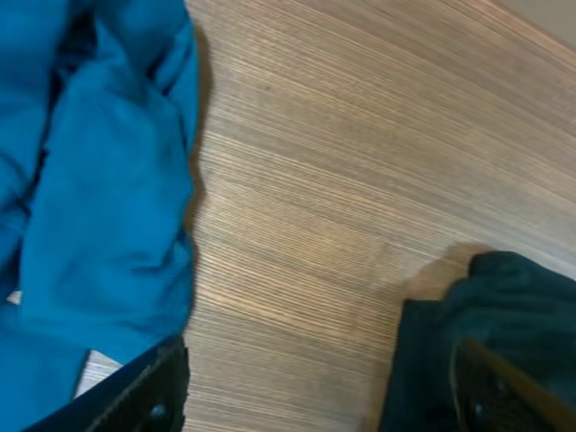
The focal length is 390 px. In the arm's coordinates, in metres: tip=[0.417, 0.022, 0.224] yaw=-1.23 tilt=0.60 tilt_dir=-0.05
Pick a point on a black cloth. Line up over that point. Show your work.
Black cloth: pixel (516, 306)
Going straight down, the gripper lands at: (249, 281)
Offset right in the picture ≈ 0.235 m
Offset up in the picture ≈ -0.022 m
Picture right, in the arm's axes = (cos(yaw), sin(yaw)) = (cos(-1.23), sin(-1.23)) = (0.334, -0.942)
Picture up, in the arm's axes = (-sin(yaw), cos(yaw)) = (0.942, 0.334)
Move = offset right × picture right + offset up × picture up = 0.235 × (0.334, -0.942) + (-0.022) × (0.942, 0.334) = (0.058, -0.229) m
Goal = tip + move = (0.417, 0.022) + (0.058, -0.229) = (0.475, -0.207) m
Length of the move = √(0.058² + (-0.229)²) = 0.236 m
Already lined up (within 0.02 m)? 0.236 ≥ 0.02, so no
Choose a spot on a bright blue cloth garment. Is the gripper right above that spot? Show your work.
Bright blue cloth garment: pixel (67, 72)
Going straight down, the gripper lands at: (249, 281)
Offset right in the picture ≈ -0.123 m
Offset up in the picture ≈ 0.136 m
Picture right, in the arm's axes = (cos(yaw), sin(yaw)) = (cos(-1.23), sin(-1.23)) = (0.334, -0.942)
Picture up, in the arm's axes = (-sin(yaw), cos(yaw)) = (0.942, 0.334)
Move = offset right × picture right + offset up × picture up = -0.123 × (0.334, -0.942) + 0.136 × (0.942, 0.334) = (0.087, 0.161) m
Goal = tip + move = (0.417, 0.022) + (0.087, 0.161) = (0.504, 0.183) m
Length of the move = √(0.087² + 0.161²) = 0.183 m
Lined up (within 0.02 m)? 0.183 ≥ 0.02, so no
